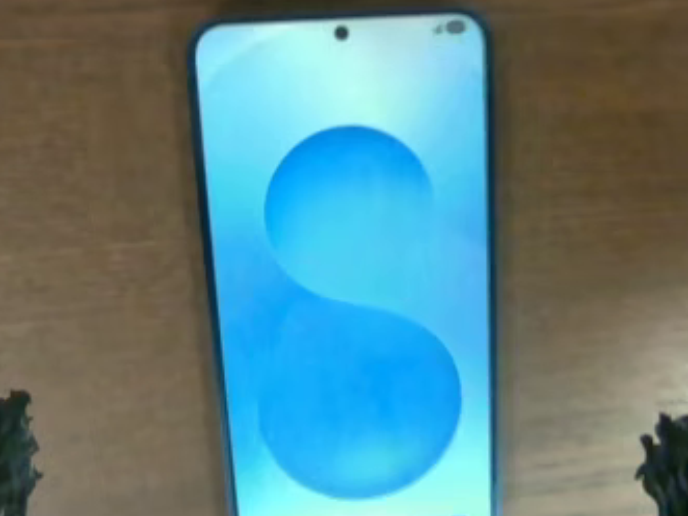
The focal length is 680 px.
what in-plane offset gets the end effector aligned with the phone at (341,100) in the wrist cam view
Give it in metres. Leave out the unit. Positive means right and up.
[-0.003, 0.022]

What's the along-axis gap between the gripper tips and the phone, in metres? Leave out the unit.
0.092

